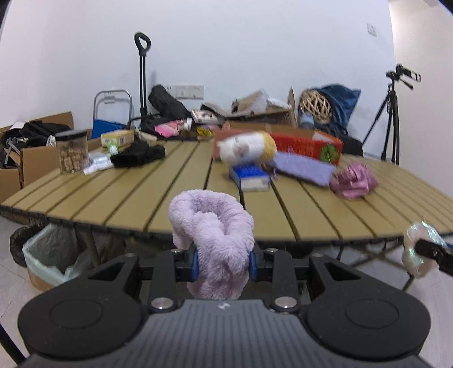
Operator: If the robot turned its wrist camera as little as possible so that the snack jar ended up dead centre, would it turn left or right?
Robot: Left
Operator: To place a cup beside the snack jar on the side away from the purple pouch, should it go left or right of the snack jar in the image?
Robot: Left
